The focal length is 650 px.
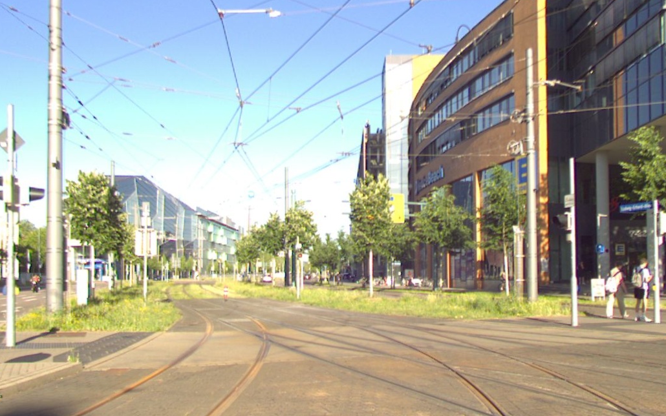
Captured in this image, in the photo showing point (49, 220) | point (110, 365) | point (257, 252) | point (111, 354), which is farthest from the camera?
point (257, 252)

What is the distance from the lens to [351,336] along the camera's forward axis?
555 inches

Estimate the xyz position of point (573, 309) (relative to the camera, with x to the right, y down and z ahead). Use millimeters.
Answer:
(7326, 3041, 19764)

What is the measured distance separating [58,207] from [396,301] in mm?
14633

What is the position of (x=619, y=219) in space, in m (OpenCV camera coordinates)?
(21.20, 0.91, 48.66)

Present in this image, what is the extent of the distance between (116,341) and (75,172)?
58.9 feet

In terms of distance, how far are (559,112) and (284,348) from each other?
4492 centimetres

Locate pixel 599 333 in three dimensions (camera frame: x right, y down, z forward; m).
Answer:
(5.54, 2.55, 13.48)

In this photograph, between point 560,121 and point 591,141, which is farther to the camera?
point 560,121

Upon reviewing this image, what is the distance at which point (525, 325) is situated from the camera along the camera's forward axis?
15745mm

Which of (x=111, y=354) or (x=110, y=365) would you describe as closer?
(x=110, y=365)

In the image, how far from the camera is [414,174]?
8028 cm

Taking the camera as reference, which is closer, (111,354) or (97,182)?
(111,354)

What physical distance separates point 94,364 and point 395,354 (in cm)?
490

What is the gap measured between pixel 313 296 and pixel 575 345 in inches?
880

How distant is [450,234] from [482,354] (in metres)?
38.0

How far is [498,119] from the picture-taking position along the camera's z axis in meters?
54.2

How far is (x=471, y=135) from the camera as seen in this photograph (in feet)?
195

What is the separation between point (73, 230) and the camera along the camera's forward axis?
28386 mm

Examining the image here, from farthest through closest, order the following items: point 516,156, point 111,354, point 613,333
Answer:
point 516,156
point 613,333
point 111,354

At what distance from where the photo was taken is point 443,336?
13394 millimetres

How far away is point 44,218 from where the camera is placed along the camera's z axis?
18913mm

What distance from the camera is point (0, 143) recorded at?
12.4 metres
